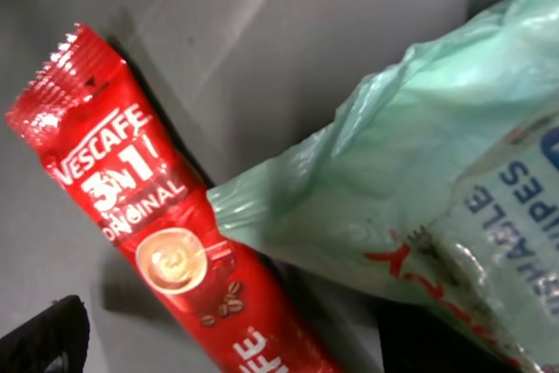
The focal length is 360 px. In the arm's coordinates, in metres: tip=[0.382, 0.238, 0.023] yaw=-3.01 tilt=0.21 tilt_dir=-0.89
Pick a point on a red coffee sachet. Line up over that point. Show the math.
Red coffee sachet: at (157, 241)
Spot straight below the gripper: (233, 314)
Offset right in the picture ≈ -0.018 m
Offset up in the picture ≈ 0.023 m
Picture right, in the arm's axes = (cos(yaw), sin(yaw)) = (cos(-3.01), sin(-3.01)) = (-0.991, -0.131)
Picture up, in the arm's axes = (-sin(yaw), cos(yaw)) = (0.131, -0.991)
Move = offset right · picture right + offset up · picture up = -0.018 · (-0.991, -0.131) + 0.023 · (0.131, -0.991) = (0.021, -0.020) m
Goal = tip + move = (0.382, 0.238) + (0.021, -0.020) = (0.403, 0.218) m
Length of the move = √(0.021² + (-0.020)²) = 0.029 m
Already lined up (within 0.02 m)? 0.029 ≥ 0.02, so no
